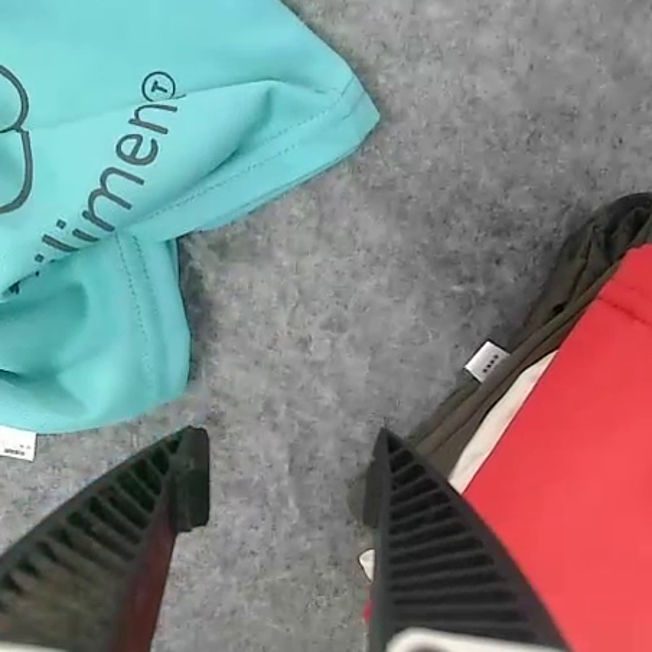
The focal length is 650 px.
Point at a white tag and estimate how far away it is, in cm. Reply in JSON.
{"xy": [491, 355], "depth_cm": 25.2}
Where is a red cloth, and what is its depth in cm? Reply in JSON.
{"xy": [590, 486], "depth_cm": 20.5}
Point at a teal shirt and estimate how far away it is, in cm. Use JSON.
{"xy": [0, 162], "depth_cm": 22.6}
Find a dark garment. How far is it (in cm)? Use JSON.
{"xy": [635, 219], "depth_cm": 23.7}
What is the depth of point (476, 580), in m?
0.091
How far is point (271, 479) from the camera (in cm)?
26.3
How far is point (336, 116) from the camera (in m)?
0.232
